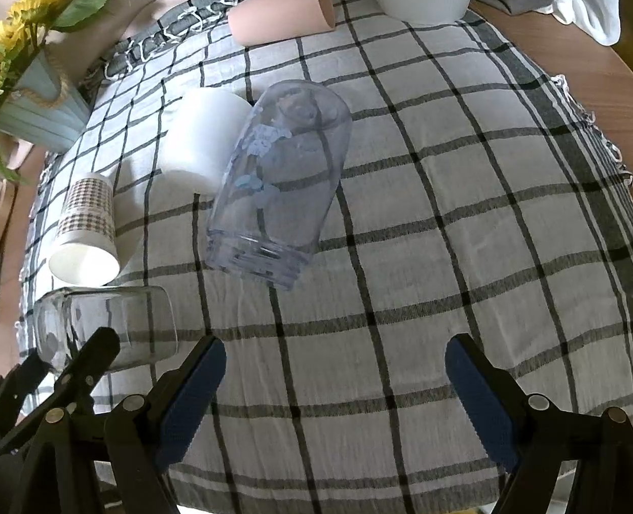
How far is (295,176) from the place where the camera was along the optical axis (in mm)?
161

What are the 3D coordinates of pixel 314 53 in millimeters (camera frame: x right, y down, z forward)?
(-5, -211, 275)

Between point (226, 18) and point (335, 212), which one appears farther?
point (226, 18)

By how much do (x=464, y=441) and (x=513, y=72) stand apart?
11.96 inches

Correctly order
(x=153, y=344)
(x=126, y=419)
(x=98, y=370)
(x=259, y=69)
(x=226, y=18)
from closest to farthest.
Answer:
(x=126, y=419)
(x=98, y=370)
(x=153, y=344)
(x=259, y=69)
(x=226, y=18)

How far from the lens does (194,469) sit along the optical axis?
0.180m

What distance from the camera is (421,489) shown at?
0.143 m

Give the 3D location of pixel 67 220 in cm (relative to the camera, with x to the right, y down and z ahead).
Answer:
(-21.6, -3.1, 20.5)

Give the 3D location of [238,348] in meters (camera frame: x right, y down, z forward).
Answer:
(-0.053, 0.061, 0.200)

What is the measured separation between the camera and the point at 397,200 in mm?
203

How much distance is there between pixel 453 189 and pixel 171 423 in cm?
20.4

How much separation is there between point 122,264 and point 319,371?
206mm

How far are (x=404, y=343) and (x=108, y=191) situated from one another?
0.295 metres

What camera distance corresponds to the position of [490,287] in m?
0.170

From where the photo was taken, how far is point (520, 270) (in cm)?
16.7

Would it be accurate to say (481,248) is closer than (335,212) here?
Yes

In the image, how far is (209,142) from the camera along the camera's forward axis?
0.638ft

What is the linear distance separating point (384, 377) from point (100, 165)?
397mm

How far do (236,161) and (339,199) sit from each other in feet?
0.260

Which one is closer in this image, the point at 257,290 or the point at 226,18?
the point at 257,290

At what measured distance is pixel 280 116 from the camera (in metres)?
0.162

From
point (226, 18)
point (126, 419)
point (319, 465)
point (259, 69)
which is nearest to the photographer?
point (126, 419)

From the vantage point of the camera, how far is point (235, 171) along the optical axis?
16.2cm
